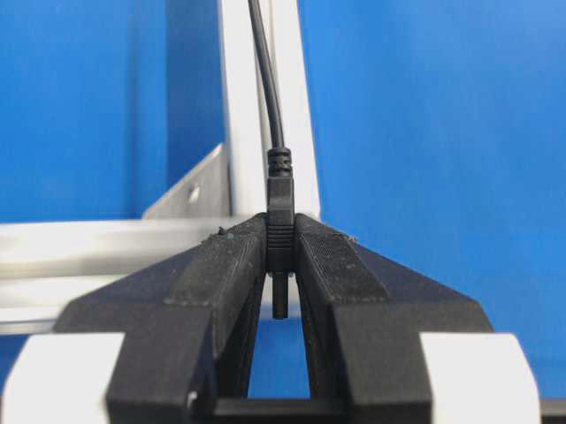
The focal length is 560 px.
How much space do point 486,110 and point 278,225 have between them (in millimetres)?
149

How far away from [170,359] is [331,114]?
19.0 centimetres

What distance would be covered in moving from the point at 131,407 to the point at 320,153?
0.183 m

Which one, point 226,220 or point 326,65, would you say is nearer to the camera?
point 226,220

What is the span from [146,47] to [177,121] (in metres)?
0.039

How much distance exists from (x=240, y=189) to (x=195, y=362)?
5.18 inches

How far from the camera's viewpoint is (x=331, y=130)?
24.0 centimetres

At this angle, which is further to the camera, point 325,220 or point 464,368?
point 325,220

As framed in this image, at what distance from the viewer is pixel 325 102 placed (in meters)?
0.244

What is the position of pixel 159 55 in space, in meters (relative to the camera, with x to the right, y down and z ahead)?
(-0.049, -0.066, 0.241)

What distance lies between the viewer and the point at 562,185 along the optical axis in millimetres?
246

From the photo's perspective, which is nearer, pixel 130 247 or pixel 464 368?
pixel 464 368

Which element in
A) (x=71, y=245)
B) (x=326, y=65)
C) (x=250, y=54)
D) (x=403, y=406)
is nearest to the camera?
(x=403, y=406)

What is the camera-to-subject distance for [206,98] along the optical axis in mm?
236

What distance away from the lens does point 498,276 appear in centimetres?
22.6

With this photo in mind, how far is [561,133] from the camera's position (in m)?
0.255

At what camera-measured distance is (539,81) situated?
0.869ft

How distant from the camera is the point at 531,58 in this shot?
0.269 meters

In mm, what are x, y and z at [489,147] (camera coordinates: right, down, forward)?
(95, -27, 247)

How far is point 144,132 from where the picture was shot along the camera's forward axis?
0.744 ft

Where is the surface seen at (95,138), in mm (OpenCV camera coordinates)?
(-70, -28, 223)

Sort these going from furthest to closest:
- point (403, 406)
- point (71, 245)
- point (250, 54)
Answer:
1. point (250, 54)
2. point (71, 245)
3. point (403, 406)

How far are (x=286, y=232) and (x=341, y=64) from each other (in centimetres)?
12.7
